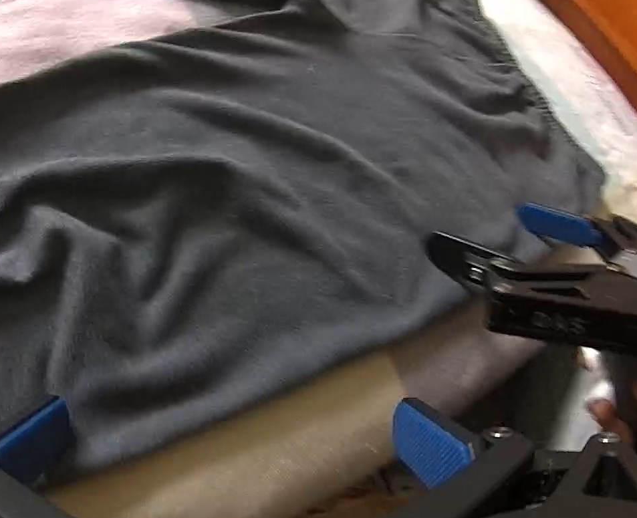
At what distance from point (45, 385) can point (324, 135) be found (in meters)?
0.177

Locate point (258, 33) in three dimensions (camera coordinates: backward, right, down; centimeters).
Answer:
(-27.0, -3.1, -13.2)

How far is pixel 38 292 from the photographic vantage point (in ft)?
0.477

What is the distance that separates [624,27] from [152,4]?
78.2 centimetres

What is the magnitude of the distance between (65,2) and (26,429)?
238mm

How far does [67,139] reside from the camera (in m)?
0.178

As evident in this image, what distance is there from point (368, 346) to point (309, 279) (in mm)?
37

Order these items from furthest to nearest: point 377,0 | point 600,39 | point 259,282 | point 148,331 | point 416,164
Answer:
point 600,39, point 377,0, point 416,164, point 259,282, point 148,331

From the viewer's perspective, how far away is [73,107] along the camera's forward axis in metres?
0.185

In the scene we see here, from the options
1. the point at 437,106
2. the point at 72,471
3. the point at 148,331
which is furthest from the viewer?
the point at 437,106

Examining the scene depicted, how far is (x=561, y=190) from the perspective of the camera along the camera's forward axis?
360 mm

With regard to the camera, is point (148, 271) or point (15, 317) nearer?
point (15, 317)

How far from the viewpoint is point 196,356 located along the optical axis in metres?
0.165

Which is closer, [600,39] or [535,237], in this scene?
[535,237]

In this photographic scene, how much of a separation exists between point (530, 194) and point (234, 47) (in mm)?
224

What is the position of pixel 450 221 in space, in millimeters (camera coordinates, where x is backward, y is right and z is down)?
(-269, 74, -21)

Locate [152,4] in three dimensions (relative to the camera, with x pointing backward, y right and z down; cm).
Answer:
(-25.4, -9.1, -15.2)

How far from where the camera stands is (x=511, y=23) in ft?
1.769

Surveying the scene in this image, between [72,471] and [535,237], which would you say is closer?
[72,471]

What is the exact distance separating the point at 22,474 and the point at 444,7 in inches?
19.31

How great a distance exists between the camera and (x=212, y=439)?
15.8 centimetres

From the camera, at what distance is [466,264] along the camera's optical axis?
228 millimetres

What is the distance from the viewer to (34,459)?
98 millimetres
